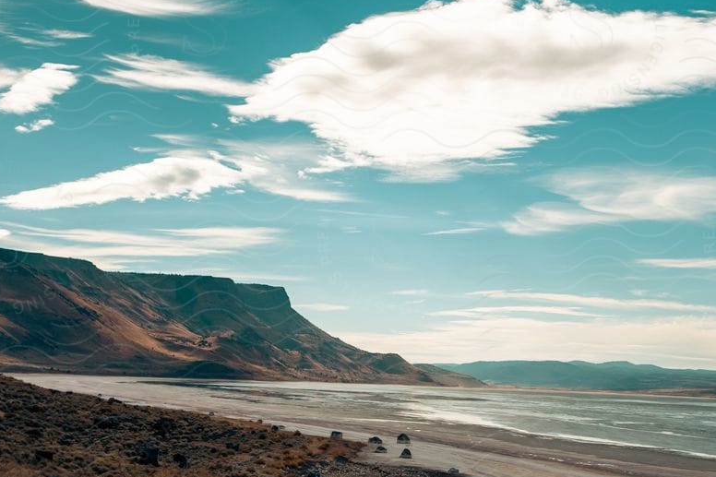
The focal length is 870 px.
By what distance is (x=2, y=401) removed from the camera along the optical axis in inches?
1842

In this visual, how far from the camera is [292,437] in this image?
56287 millimetres

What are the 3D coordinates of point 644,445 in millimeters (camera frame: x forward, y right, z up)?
(62698, 21043, -14949)

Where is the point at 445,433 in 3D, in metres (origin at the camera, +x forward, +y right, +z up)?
(70.94, 7.41, -15.25)

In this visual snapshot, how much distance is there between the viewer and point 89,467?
26510 millimetres

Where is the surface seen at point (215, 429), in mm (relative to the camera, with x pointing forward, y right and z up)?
(54039, -7749, -10833)

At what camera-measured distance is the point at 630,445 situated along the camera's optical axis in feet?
205

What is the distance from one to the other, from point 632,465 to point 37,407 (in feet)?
103

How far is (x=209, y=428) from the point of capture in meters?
54.2

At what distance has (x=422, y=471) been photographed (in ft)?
141

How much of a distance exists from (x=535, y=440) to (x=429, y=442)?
933cm

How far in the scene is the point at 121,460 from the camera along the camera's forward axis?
29.4 meters

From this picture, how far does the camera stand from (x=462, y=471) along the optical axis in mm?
44114

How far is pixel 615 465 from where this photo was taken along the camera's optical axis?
1907 inches
